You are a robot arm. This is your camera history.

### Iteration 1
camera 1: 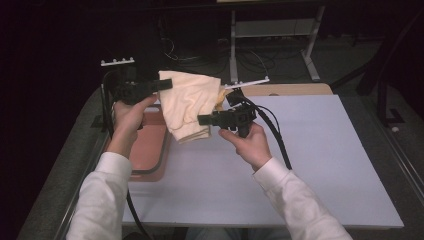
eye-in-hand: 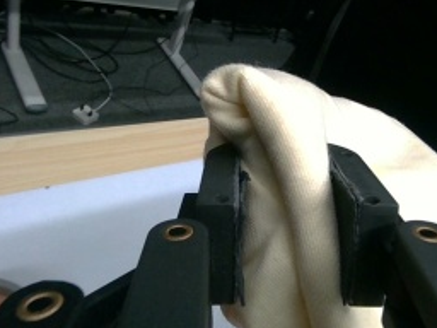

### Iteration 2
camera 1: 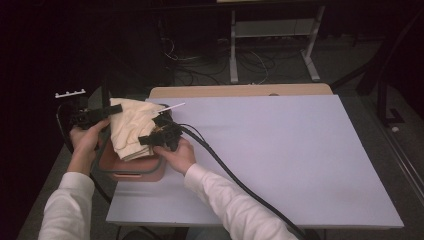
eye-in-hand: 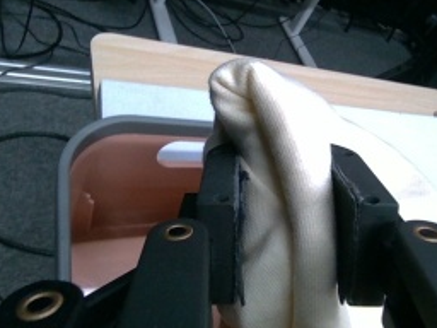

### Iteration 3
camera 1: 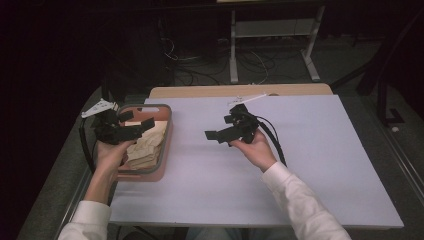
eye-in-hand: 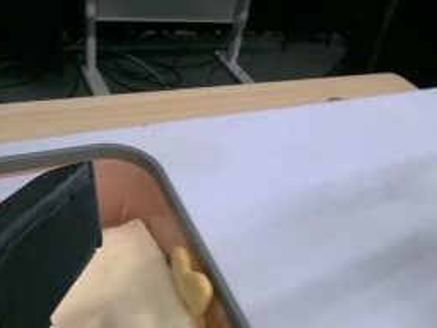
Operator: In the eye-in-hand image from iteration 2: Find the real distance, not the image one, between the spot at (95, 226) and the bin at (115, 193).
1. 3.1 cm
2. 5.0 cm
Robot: 1
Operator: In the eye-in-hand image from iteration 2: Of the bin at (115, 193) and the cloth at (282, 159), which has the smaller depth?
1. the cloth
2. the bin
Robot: 1
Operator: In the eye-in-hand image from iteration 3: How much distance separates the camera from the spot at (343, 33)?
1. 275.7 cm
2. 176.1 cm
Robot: 1
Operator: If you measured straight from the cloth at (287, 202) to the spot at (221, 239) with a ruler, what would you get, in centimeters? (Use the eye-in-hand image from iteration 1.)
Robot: 2.0 cm
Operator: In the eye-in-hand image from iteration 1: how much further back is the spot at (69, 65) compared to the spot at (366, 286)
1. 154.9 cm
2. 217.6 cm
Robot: 1
